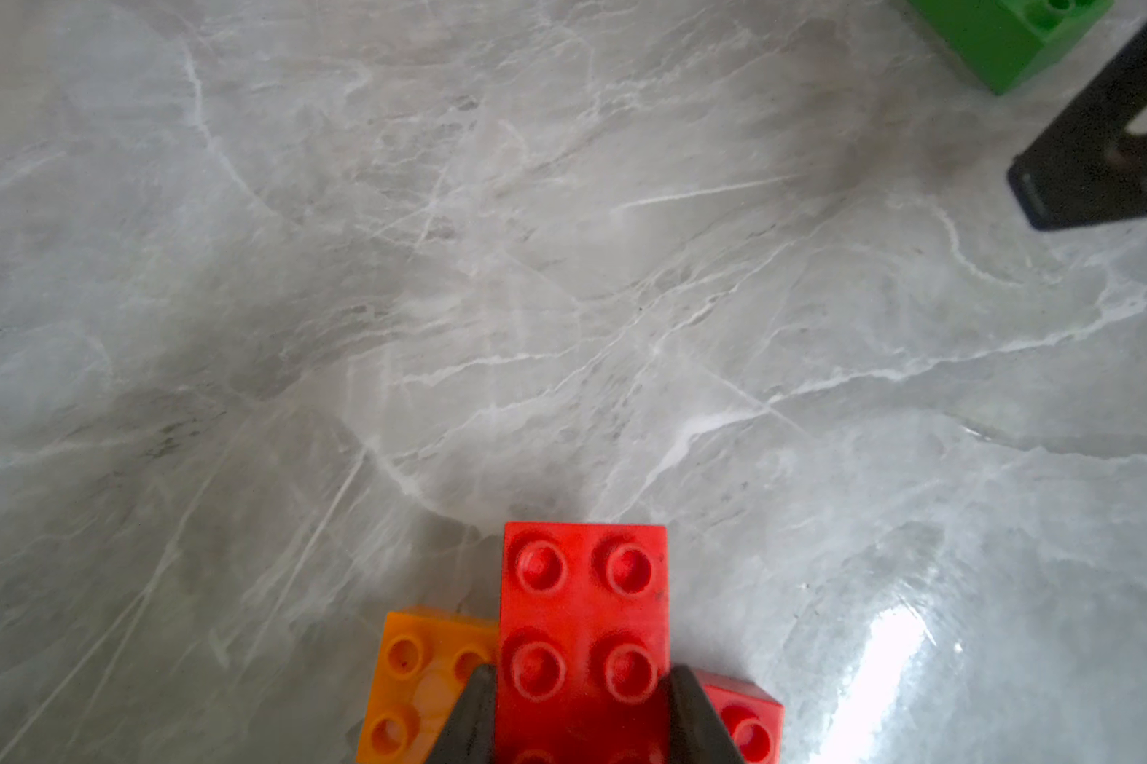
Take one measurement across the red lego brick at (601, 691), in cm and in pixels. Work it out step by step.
Actual size ≈ 3.0 cm
Endpoints: (497, 691), (664, 691)
Apparent size = 664 - 497 = 167 px
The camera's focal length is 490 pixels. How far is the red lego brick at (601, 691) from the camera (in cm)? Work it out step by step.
Distance = focal length · actual size / apparent size = 490 · 3.0 / 167 = 8.8 cm
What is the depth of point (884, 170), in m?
0.171
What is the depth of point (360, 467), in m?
0.150
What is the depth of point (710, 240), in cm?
16.6
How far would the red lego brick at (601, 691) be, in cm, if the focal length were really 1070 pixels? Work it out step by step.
Distance = focal length · actual size / apparent size = 1070 · 3.0 / 167 = 19.2 cm
